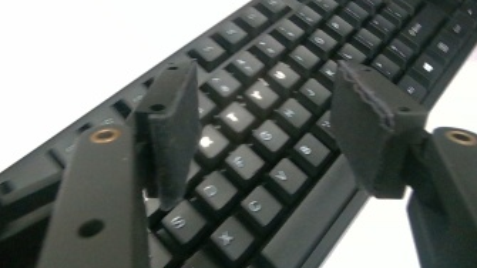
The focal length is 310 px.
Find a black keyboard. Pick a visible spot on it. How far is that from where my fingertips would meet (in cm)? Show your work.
Where the fingertips would meet: at (258, 100), depth ≈ 10.8 cm
Black keyboard: at (383, 4), depth ≈ 21.2 cm
Forward = object depth - fingertip depth = 21.2 - 10.8 = 10.4 cm
Right of the fingertips ≈ 9.1 cm
Down from the fingertips ≈ -7.1 cm
Total distance = √(forward² + right² + down²) = √(10.4² + 9.1² + (-7.1)²) = 15.5 cm
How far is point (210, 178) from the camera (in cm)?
14.0
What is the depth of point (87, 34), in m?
0.197
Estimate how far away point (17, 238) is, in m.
0.062
